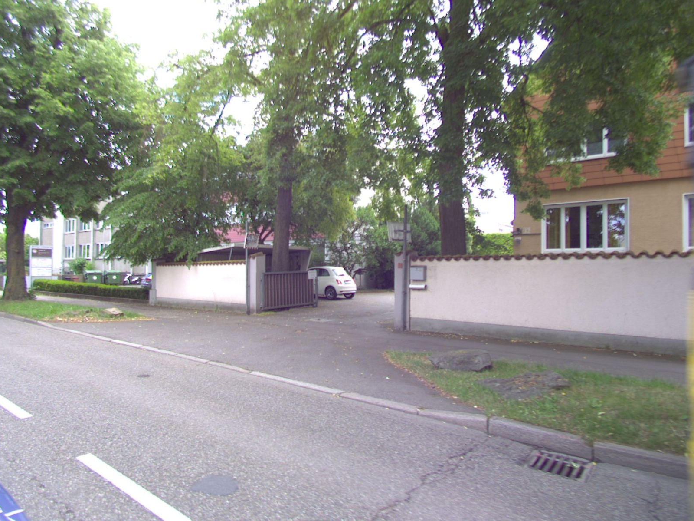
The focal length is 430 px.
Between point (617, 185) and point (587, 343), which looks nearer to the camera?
point (587, 343)

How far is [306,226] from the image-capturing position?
64.8ft

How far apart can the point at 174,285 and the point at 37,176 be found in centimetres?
732

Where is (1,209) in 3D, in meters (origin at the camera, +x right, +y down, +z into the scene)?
(-16.58, -2.37, 19.86)

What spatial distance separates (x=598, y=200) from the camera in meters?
16.6

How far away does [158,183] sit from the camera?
18.4 m

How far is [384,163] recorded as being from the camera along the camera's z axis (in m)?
8.89

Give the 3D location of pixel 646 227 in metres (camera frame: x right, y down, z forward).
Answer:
(10.33, -1.11, 15.61)

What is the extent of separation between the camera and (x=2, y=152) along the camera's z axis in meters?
16.1

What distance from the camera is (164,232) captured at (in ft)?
53.1

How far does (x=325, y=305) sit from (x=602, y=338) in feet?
33.8

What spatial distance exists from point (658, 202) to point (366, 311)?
34.8 feet

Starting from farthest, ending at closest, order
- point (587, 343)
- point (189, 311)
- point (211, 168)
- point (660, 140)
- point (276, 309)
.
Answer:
point (211, 168), point (189, 311), point (276, 309), point (660, 140), point (587, 343)

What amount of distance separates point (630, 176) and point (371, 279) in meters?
17.7

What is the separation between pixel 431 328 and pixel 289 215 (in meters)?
7.20

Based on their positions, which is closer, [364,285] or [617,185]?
[617,185]

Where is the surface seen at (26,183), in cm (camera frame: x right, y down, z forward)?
(-1299, -304, 1678)

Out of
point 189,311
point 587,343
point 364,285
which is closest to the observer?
point 587,343

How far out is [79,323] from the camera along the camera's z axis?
1261 centimetres

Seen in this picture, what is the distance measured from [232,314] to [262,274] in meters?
1.66

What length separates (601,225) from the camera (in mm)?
19762

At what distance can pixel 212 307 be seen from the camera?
608 inches

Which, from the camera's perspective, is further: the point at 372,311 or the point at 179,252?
the point at 179,252
